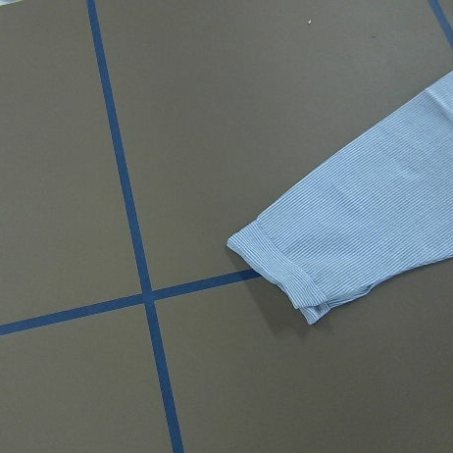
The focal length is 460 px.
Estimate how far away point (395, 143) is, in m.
0.49
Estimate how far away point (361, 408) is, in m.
0.41
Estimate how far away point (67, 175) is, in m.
0.49
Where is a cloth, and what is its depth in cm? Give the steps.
Pixel: (400, 201)
Opposite edges: (356, 139), (441, 259)
Size in pixels = √((441 − 356)² + (259 − 139)²) = 147 px
Physical size ≈ 15.0 cm
Depth = focal length × physical size ÷ size in pixels = 460 × 15.0 ÷ 147 = 46.9 cm
